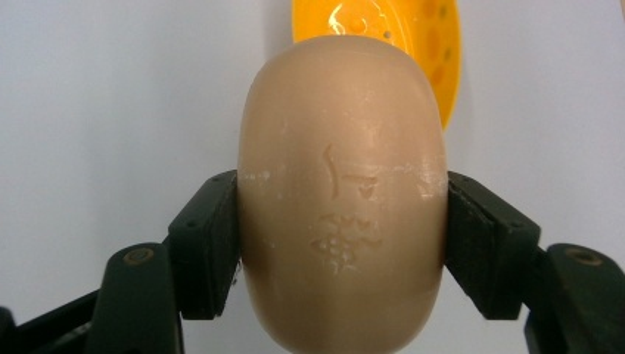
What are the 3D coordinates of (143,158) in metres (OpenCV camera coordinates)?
(-0.097, -0.010, 0.183)

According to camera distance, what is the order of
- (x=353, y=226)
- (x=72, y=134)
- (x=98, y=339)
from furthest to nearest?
1. (x=72, y=134)
2. (x=353, y=226)
3. (x=98, y=339)

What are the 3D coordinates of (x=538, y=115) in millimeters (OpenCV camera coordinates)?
(144, -39, 201)

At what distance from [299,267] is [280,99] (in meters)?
0.042

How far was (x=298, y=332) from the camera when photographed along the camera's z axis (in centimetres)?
8.2

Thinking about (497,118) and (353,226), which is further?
(497,118)

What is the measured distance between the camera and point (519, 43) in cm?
20.3

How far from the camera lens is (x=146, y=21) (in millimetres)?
188

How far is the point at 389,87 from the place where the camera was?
0.079 meters

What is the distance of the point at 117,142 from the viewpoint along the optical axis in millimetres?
183

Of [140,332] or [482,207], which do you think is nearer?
[140,332]

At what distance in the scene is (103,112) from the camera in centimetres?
18.3

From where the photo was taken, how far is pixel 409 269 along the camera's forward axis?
0.080 metres

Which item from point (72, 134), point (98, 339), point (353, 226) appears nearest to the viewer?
point (98, 339)

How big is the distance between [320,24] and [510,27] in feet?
0.429

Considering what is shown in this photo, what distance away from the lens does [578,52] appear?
205 millimetres

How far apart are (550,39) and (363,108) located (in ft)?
0.672

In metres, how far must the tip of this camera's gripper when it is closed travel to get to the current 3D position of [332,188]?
0.038

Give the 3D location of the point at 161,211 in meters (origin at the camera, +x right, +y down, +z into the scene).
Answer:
(-0.086, 0.020, 0.182)

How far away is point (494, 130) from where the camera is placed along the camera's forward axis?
0.199m

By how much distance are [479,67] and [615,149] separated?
103 millimetres

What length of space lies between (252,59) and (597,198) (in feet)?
0.761

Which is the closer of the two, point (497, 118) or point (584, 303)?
point (584, 303)

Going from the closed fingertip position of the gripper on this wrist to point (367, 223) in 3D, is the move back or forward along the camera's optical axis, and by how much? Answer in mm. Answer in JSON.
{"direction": "back", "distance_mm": 37}

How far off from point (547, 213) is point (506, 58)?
0.101m

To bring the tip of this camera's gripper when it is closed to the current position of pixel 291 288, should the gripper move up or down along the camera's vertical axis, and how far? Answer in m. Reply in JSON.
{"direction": "down", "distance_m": 0.021}

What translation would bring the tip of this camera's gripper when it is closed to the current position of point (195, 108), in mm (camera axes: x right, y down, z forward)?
(-77, -46, 74)
